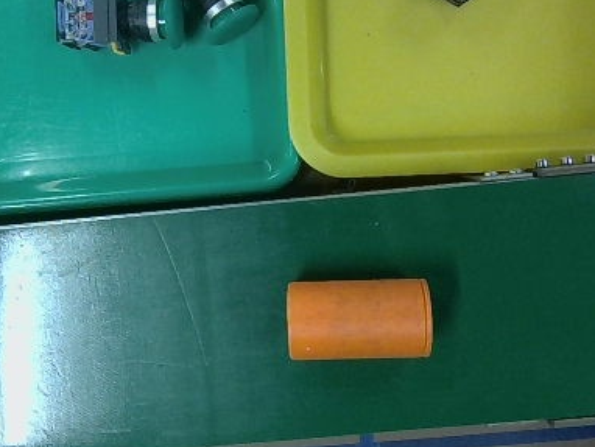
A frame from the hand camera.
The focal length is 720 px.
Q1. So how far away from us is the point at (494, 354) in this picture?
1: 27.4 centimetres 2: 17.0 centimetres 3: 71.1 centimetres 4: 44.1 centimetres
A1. 4

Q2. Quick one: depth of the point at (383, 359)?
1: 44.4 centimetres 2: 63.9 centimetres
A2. 1

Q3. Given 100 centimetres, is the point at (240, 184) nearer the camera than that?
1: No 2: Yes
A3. 2

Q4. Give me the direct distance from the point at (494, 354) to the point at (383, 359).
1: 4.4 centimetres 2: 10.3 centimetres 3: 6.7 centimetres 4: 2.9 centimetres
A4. 3

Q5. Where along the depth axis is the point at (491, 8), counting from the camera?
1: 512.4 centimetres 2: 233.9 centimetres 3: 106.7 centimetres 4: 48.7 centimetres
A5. 4

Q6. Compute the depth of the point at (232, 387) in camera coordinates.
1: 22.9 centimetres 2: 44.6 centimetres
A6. 2

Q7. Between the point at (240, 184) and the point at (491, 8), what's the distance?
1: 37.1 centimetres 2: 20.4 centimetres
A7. 2

